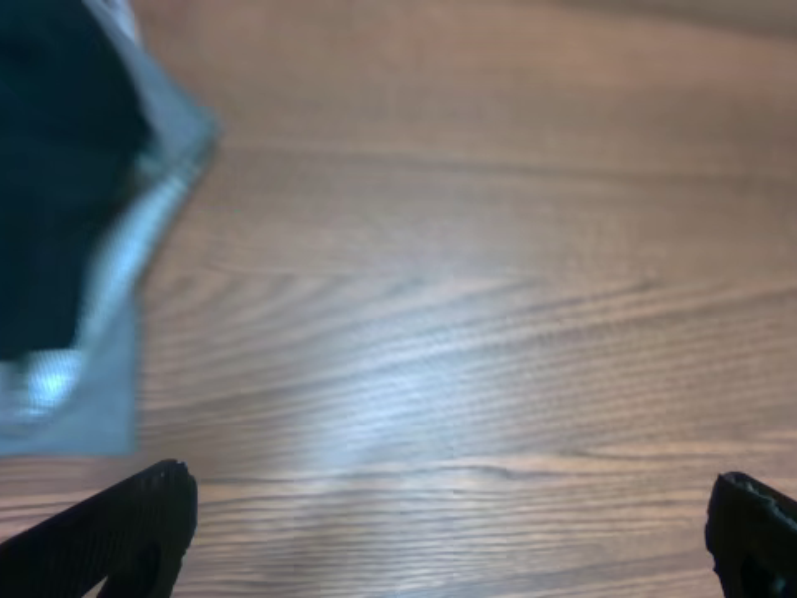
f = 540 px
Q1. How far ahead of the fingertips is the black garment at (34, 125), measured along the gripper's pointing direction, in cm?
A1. 15.5 cm

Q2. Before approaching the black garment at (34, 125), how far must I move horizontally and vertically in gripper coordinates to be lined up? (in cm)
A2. 17.0 cm left; 4.0 cm up

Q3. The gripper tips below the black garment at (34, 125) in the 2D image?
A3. yes

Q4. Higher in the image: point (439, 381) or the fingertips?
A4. point (439, 381)

